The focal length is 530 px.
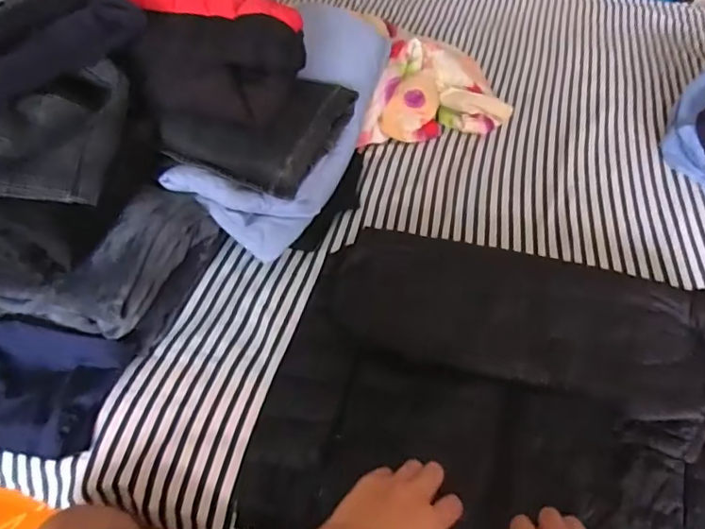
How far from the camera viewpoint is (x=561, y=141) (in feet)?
3.313

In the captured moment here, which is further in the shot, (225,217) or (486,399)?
(225,217)

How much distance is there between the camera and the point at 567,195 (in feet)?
2.994

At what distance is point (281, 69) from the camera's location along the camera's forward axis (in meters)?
0.758

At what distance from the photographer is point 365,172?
1000 mm

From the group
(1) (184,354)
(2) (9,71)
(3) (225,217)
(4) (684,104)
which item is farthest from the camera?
(4) (684,104)

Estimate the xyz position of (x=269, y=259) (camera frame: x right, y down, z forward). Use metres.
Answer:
(-0.128, -0.012, 0.853)

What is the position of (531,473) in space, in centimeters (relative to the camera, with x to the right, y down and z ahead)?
(19.4, 22.1, 59.3)

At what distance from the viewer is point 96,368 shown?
70.3 cm

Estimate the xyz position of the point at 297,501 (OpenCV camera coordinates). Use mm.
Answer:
(-53, 236, 580)

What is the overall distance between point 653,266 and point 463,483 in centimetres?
46.3

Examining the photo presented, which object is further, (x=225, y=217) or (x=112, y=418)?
(x=225, y=217)

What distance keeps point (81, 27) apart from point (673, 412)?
2.794 ft

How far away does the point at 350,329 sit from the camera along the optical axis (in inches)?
28.57

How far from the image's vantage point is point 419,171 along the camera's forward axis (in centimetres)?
99.0

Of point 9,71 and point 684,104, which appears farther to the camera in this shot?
point 684,104

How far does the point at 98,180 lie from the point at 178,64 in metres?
0.219

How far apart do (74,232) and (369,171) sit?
52.1cm

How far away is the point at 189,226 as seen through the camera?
770mm

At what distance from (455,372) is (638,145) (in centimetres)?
64.0

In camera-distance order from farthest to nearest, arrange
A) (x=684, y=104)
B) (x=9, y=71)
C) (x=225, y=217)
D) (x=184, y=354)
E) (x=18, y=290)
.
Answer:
(x=684, y=104) > (x=225, y=217) > (x=184, y=354) > (x=18, y=290) > (x=9, y=71)

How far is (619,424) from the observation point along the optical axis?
61.3 centimetres

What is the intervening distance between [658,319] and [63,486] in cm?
73.5
